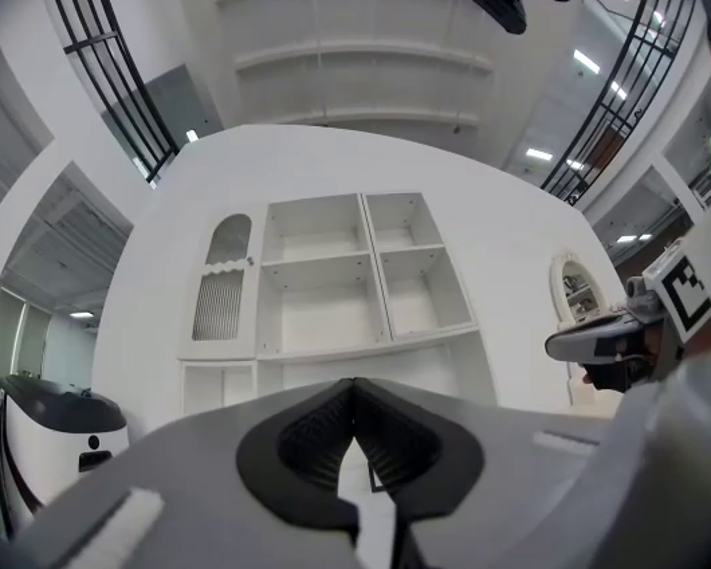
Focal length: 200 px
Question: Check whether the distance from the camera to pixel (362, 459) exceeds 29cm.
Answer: Yes

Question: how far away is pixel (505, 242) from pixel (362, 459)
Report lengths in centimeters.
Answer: ~131.0cm

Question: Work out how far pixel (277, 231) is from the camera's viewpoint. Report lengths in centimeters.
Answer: ~89.3cm

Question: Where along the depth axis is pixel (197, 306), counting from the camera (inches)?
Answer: ~23.4in

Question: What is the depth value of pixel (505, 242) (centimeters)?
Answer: ~103.3cm

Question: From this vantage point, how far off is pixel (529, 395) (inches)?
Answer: ~26.8in

